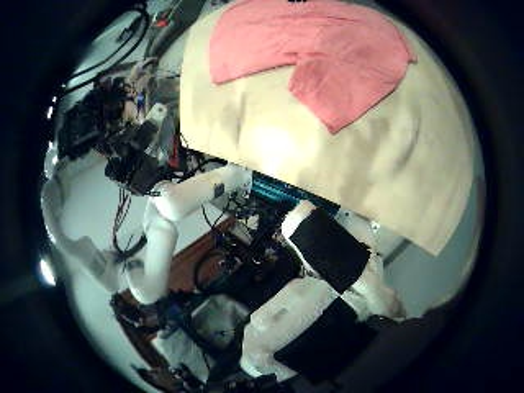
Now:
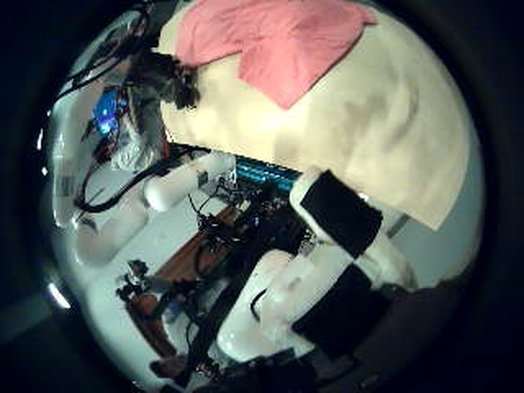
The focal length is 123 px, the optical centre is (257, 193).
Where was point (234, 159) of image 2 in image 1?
[251, 175]
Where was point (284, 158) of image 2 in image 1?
[306, 181]
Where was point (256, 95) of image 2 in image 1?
[287, 117]
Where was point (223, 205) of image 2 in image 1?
[225, 216]
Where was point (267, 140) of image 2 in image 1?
[293, 162]
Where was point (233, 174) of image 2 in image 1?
[247, 189]
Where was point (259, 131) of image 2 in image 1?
[285, 153]
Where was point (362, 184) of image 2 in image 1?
[378, 213]
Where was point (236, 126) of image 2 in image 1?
[261, 144]
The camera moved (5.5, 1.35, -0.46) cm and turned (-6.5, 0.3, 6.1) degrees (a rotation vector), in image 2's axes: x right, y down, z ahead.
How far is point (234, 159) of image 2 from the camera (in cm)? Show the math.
Same point in image 1: (251, 175)
Lens distortion: small
With the camera's turn undone = (251, 175) rotated by (6.5, -0.3, -6.1) degrees = (248, 161)
Parallax in x = 248 - 234 = 14 px
Pixels from centre = 248 - 257 = -9 px
Depth = (focal length · move right - pixels from centre · move ahead) / parallax = (123 · 5.5 - (-9) · (-0.46)) / 14 = (676.5 - 4.14) / 14 = 672.36 / 14 = 48.0 cm
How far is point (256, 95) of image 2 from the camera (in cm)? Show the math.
Same point in image 1: (287, 117)
Lens distortion: too large to triangulate
Depth by eye ≈ 25.3 cm
